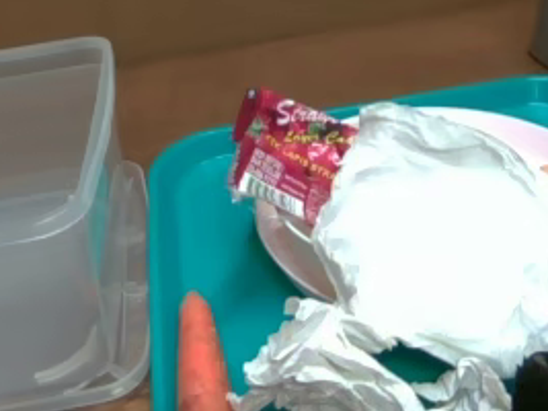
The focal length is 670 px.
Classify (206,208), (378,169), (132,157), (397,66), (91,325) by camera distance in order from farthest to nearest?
(397,66) > (132,157) > (206,208) > (91,325) > (378,169)

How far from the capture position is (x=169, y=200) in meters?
0.409

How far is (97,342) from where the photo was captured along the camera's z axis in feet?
1.046

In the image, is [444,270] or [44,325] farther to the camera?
[44,325]

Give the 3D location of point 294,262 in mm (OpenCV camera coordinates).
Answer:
(9, 26, 319)

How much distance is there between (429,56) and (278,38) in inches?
5.59

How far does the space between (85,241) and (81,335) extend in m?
0.073

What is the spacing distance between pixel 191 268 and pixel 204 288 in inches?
0.75

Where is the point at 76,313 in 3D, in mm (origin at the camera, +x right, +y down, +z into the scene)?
(-87, 47, 292)

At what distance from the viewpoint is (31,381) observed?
301mm

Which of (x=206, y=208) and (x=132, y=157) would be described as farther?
(x=132, y=157)

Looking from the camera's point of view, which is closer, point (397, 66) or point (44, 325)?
point (44, 325)

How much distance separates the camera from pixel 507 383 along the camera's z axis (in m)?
0.272

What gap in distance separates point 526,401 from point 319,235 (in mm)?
178

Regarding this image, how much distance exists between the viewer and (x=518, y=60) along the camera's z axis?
0.530 metres

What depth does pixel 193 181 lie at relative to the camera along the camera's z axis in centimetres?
42.9

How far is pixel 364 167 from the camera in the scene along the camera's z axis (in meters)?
0.275

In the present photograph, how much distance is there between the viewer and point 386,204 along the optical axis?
0.271 m

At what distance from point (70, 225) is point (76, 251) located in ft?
0.058

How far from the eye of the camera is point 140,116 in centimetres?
52.1

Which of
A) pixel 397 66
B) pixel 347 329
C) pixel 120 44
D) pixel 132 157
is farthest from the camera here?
pixel 120 44

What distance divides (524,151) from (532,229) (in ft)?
0.461

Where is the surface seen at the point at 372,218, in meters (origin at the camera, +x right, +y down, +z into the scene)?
(0.038, 0.005, 0.269)
